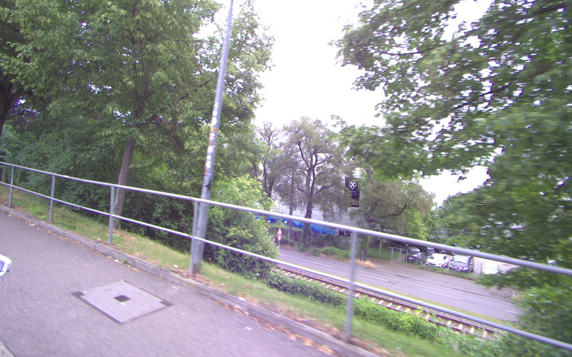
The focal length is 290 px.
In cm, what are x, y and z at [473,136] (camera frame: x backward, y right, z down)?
(-332, 210, -55)

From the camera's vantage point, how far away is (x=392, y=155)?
4.56 meters

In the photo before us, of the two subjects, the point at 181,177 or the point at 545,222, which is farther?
the point at 181,177

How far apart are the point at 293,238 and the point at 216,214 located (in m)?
38.1

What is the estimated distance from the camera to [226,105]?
596 cm

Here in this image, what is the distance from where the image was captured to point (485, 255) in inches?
175

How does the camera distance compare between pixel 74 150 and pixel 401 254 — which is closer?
pixel 74 150

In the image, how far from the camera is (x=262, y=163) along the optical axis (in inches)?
287

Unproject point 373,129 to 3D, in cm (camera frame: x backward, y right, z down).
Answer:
(-454, 133, -85)

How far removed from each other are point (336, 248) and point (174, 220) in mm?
29568

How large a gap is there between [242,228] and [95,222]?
444 cm

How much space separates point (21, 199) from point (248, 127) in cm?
640

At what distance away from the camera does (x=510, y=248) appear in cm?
386

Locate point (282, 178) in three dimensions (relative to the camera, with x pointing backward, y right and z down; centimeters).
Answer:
(-3938, -62, -105)

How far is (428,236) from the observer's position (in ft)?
146

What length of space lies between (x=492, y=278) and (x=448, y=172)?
3381cm

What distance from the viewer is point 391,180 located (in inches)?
191

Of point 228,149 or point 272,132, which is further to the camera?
point 272,132

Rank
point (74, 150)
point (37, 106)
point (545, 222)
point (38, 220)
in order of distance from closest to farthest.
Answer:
point (545, 222) → point (38, 220) → point (74, 150) → point (37, 106)

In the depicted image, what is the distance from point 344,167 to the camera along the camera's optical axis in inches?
1324

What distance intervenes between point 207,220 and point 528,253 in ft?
13.8

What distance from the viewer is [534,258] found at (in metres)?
3.74

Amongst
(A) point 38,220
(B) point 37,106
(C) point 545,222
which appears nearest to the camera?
(C) point 545,222
